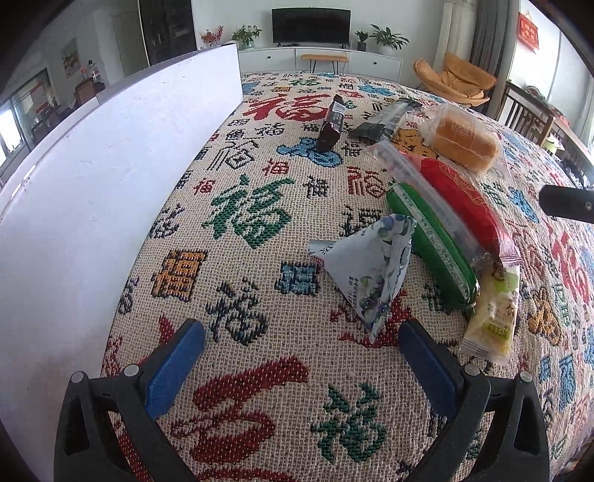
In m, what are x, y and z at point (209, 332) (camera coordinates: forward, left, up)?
(0.108, 0.047, -0.040)

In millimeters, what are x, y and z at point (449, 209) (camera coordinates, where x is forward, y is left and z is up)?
(133, -104, 32)

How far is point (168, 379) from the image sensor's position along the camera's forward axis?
67 mm

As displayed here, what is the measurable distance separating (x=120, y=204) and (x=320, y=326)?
14.1 cm

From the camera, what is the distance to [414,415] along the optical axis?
82 mm

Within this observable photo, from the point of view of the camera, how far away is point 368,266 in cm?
9.9

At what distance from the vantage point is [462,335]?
0.104 metres

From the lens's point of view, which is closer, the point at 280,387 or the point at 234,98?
the point at 280,387

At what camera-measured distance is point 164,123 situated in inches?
5.27

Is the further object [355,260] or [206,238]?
[206,238]

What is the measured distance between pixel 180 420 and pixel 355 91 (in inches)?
18.57

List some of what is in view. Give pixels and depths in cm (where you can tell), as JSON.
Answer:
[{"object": "patterned woven cloth", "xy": [259, 352], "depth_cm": 10.4}, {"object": "white triangular pouch", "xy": [374, 266], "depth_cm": 9.7}, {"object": "red packet", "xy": [463, 200], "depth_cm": 12.8}, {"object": "green packet", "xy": [430, 244], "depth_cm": 11.7}, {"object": "tall white box wall", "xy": [111, 167]}, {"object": "pale yellow packet", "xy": [493, 315]}]

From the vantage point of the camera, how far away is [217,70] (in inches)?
7.26

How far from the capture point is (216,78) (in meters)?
0.189

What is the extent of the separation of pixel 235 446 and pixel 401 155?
0.231 m

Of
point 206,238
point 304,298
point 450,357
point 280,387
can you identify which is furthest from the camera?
point 206,238

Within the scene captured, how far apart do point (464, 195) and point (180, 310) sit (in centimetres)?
19.9

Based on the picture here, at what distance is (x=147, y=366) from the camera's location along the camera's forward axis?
6.4 centimetres
